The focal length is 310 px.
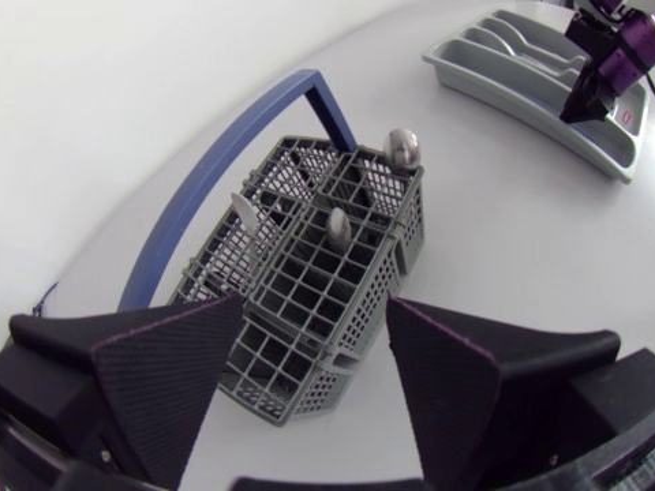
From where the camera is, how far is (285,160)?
277 mm

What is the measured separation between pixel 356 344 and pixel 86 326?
217mm

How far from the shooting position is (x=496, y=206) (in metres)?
0.317

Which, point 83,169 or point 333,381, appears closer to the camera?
point 333,381

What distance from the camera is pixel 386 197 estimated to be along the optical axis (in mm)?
233

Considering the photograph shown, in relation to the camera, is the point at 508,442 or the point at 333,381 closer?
the point at 508,442

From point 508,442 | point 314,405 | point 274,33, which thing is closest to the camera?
point 508,442

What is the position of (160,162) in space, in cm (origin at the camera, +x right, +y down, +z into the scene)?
(-35.4, -16.9, 56.9)

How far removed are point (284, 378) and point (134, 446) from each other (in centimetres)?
14.8

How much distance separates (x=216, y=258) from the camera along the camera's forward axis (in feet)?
0.808

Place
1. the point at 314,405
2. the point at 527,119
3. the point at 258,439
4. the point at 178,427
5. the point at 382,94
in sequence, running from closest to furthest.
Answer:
the point at 178,427
the point at 314,405
the point at 258,439
the point at 527,119
the point at 382,94

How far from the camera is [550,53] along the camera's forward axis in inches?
14.45

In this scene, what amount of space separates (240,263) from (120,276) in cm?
32.3

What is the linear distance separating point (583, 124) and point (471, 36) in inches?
9.92

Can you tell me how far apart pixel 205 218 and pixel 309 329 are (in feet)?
1.043

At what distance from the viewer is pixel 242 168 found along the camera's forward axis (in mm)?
475

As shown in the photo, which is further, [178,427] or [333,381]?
[333,381]

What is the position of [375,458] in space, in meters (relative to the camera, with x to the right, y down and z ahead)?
(0.045, 0.205, 0.242)

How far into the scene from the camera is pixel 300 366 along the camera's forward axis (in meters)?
0.198

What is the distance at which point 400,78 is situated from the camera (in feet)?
1.529

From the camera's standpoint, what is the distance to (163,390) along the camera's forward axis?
64 millimetres

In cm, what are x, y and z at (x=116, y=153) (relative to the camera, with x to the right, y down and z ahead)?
(-42.0, -17.4, 49.1)

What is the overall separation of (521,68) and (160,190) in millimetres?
663
